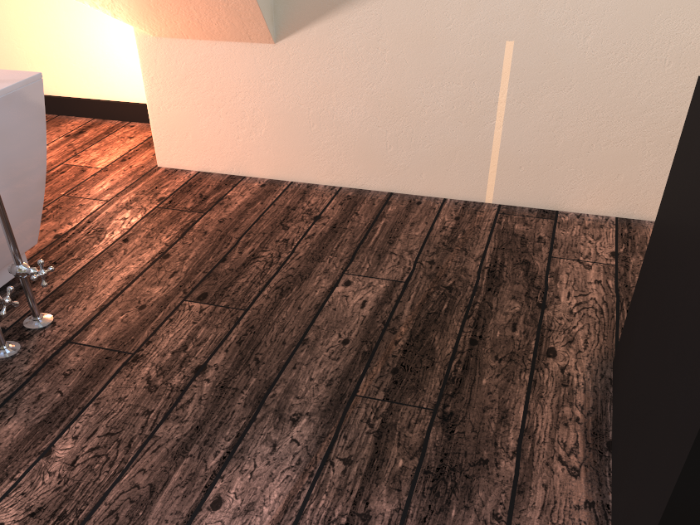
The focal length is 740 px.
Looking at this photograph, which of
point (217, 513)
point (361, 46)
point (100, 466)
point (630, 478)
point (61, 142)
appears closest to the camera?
point (630, 478)

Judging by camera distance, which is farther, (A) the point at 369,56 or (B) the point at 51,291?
(A) the point at 369,56

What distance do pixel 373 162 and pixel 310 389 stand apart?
4.19ft

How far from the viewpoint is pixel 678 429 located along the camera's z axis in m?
1.10

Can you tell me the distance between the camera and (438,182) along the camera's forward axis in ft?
9.52

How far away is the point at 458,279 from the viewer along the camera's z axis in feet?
7.79

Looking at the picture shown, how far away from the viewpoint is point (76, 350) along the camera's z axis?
204 centimetres

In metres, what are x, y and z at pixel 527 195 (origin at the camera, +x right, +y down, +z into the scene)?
(0.67, -0.25, 2.83)

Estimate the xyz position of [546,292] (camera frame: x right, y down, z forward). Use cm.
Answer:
(61, 9, 231)

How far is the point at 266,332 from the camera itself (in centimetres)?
212

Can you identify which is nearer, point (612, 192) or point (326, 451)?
point (326, 451)

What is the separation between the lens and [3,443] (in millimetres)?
1719

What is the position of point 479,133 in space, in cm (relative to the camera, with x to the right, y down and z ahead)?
(47, -47, 275)

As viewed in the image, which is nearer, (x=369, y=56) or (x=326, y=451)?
(x=326, y=451)

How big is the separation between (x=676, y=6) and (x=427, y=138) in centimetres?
91

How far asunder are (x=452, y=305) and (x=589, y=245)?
649 mm

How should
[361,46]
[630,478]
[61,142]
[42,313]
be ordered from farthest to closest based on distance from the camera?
[61,142]
[361,46]
[42,313]
[630,478]

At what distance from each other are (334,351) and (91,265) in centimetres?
96

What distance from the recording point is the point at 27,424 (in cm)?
178

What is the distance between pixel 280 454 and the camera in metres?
1.70

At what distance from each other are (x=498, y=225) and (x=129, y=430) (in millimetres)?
1542

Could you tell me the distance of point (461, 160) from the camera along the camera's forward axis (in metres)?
2.82

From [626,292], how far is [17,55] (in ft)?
10.4
